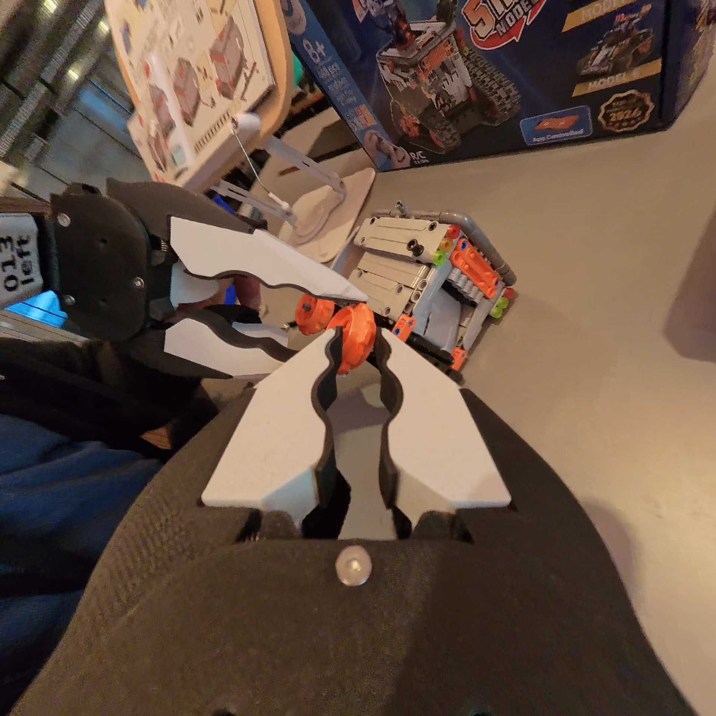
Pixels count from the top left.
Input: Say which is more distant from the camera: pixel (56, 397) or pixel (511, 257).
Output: Pixel (56, 397), I'd say.
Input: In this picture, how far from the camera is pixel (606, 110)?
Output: It's about 0.218 m away.
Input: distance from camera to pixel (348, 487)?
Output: Close to 0.261 m.
